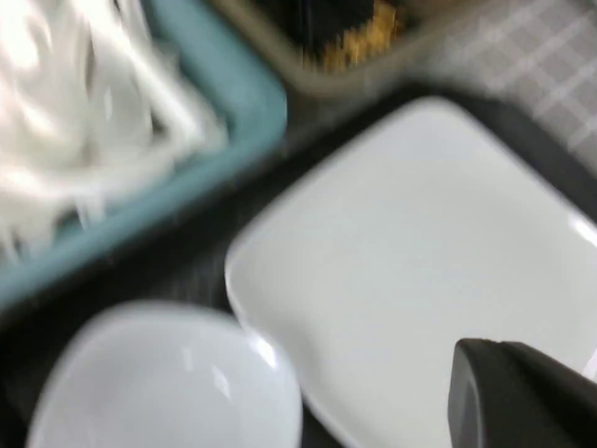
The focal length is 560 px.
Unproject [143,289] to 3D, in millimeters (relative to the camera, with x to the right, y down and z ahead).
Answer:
(-91, 38, 327)

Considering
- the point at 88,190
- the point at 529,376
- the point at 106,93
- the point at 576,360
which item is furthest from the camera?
the point at 576,360

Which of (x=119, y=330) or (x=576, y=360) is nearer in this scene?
(x=119, y=330)

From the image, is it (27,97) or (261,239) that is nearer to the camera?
(27,97)

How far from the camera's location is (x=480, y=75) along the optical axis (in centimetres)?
48.9

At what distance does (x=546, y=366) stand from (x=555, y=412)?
13 millimetres

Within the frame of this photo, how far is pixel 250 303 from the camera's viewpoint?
0.321 metres

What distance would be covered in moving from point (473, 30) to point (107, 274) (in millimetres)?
387

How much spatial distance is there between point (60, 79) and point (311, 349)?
20.5 centimetres

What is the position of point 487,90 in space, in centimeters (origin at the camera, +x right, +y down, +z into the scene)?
(15.9, -11.3, 48.1)

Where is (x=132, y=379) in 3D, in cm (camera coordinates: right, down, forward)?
(-8.7, 8.2, 29.3)

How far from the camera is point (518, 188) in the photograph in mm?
419

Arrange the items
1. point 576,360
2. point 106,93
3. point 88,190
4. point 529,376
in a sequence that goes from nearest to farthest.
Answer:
1. point 529,376
2. point 88,190
3. point 106,93
4. point 576,360

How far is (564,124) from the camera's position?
48.0 centimetres

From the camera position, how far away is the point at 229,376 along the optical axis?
30.7 cm

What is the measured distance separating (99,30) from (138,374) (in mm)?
186

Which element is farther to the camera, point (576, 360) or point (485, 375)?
point (576, 360)

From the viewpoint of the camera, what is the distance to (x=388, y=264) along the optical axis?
369 mm

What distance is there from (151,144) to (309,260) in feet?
0.399

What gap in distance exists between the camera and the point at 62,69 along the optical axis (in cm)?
30.4

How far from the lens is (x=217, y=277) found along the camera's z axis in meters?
0.340

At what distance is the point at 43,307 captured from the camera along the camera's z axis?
1.008 ft
